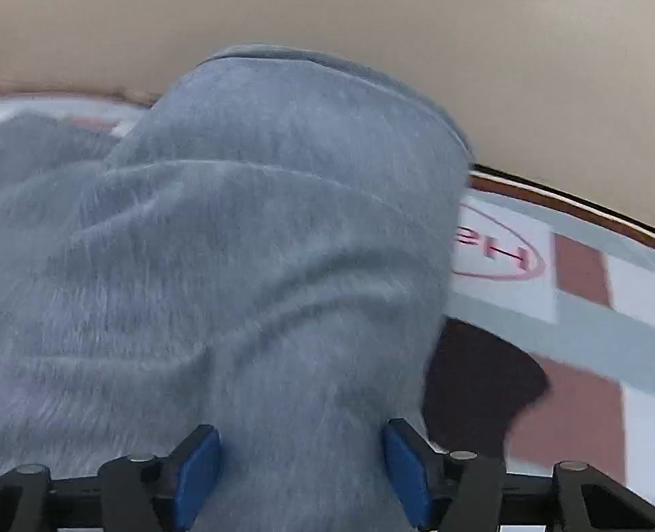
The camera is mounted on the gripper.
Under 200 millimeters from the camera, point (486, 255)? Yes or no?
no
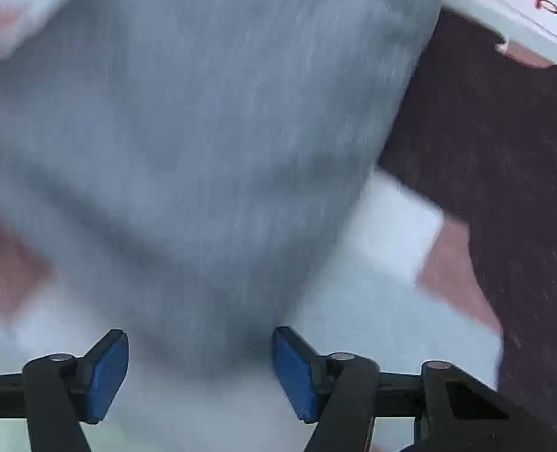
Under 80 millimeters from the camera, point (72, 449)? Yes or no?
yes
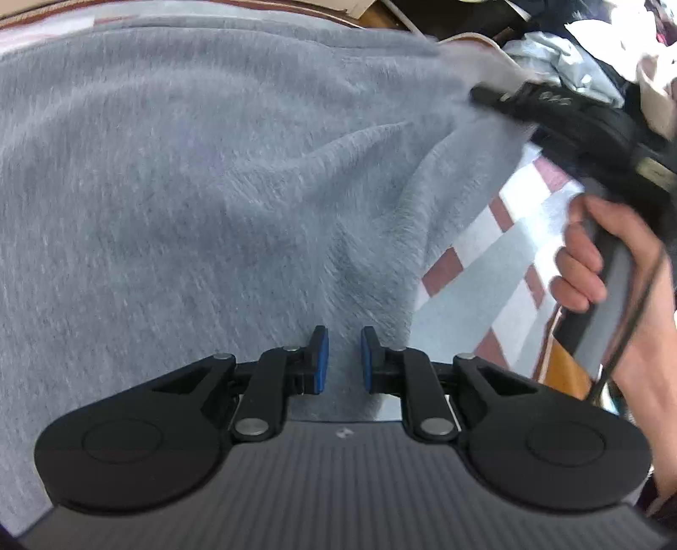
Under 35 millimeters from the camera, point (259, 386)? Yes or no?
no
